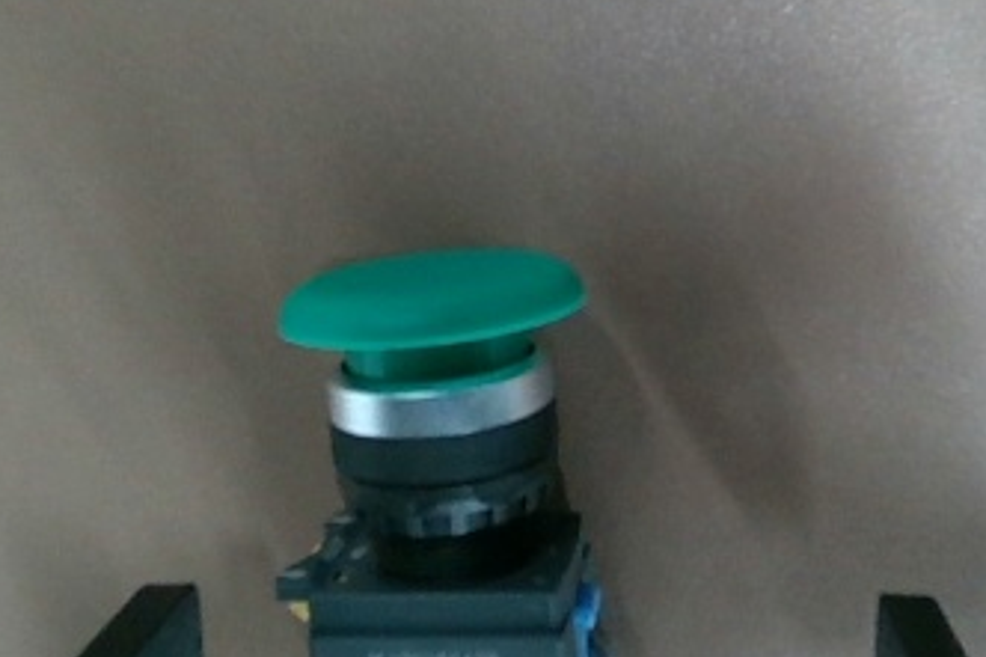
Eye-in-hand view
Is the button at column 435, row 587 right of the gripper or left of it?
left
